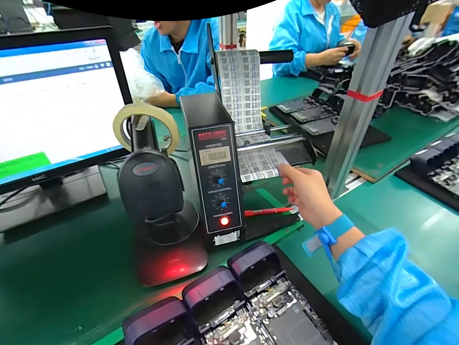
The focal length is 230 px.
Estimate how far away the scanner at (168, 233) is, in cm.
36.8
